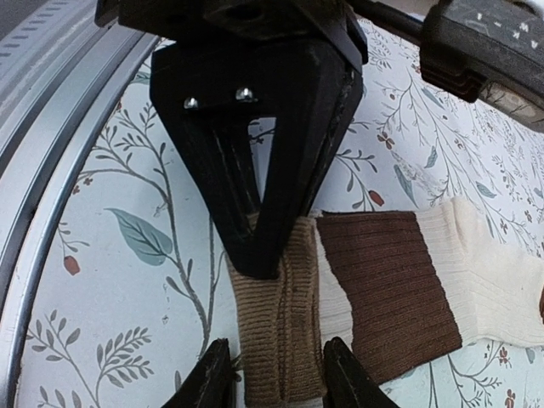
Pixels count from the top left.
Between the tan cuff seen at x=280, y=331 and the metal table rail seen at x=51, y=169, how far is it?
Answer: ~123 mm
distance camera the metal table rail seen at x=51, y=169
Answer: ~108 mm
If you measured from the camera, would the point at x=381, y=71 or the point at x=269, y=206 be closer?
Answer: The point at x=269, y=206
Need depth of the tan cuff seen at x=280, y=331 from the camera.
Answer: ~91 mm
